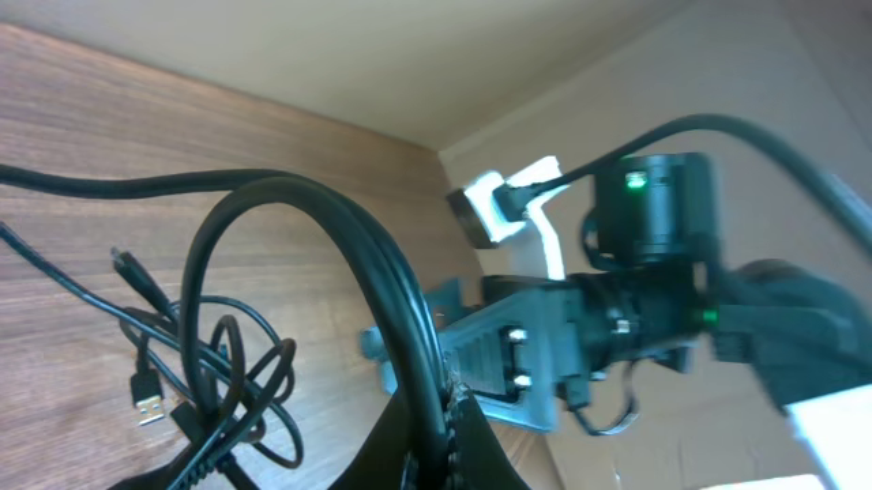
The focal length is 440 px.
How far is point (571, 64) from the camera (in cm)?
82.6
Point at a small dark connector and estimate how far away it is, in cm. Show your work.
Pixel: (146, 389)
Edges: (142, 372), (152, 421)
Apparent size = √((152 − 142)² + (421 − 372)²) = 50 px
Actual size ≈ 4.0 cm
Distance from the camera = focal length × actual size / apparent size = 440 × 4.0 / 50 = 35.2 cm
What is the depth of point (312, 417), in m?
0.471
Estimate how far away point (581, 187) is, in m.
0.855
